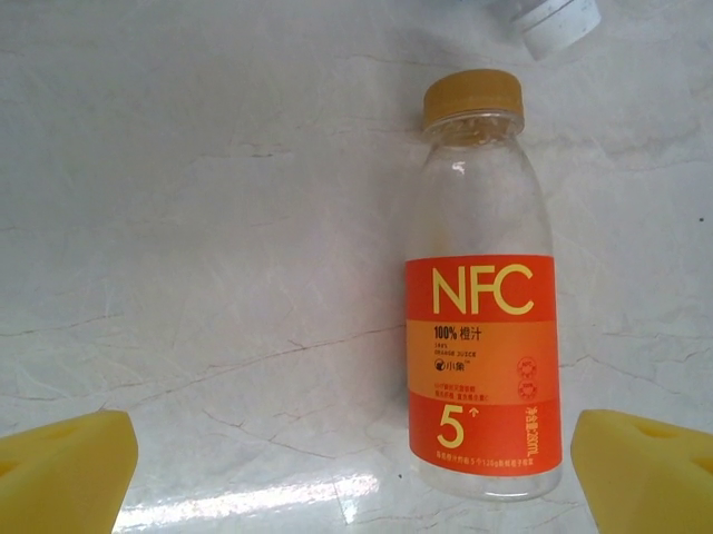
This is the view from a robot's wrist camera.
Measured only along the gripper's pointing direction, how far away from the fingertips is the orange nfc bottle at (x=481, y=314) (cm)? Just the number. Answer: 6.2
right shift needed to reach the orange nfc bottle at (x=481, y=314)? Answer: Yep.
